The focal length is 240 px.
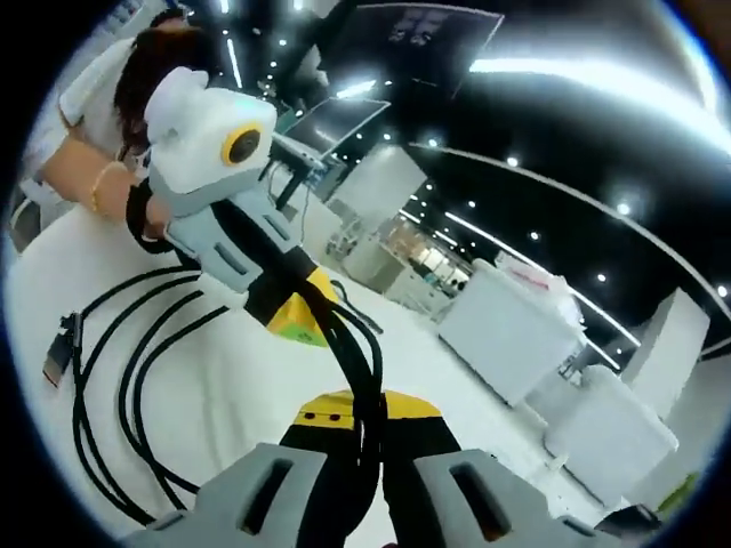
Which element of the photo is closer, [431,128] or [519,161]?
[519,161]

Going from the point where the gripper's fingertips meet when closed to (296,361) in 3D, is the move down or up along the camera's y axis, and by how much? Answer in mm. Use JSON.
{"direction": "down", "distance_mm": 28}

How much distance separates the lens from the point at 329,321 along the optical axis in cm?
13.7

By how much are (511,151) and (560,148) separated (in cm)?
83.6

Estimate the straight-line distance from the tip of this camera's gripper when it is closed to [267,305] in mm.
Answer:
84

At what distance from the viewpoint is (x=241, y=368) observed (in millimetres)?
154

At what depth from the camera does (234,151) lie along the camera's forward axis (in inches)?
3.98

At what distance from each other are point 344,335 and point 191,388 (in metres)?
0.108

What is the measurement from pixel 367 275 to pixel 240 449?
155.40 inches

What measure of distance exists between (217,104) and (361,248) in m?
3.793

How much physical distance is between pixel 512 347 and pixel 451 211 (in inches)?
206.86

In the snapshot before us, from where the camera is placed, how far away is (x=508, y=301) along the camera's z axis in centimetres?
59.8

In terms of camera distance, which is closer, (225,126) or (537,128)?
(225,126)

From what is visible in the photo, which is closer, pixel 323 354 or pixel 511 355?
pixel 323 354

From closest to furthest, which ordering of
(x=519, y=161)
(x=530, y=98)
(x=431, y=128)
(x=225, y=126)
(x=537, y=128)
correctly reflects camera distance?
(x=225, y=126)
(x=530, y=98)
(x=537, y=128)
(x=519, y=161)
(x=431, y=128)

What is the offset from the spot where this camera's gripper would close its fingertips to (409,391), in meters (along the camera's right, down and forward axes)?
(0.032, 0.106, 0.177)

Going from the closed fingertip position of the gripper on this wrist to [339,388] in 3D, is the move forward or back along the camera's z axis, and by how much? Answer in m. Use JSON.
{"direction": "forward", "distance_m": 0.090}

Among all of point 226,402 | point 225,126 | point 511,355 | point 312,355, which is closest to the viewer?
point 225,126

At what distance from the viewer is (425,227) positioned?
17.884 ft

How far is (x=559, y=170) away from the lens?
217.8 centimetres

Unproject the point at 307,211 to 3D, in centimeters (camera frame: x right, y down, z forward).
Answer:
(-58.9, -52.3, 191.3)

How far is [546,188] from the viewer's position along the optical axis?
270.0 centimetres

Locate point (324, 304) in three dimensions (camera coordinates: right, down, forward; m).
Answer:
(-0.033, 0.018, 0.144)

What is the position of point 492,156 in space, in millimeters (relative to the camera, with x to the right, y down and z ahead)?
(1731, -1779, 3056)

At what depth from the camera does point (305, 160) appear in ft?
1.630

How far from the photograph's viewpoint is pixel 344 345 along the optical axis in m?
0.128

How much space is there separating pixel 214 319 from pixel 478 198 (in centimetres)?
514.6
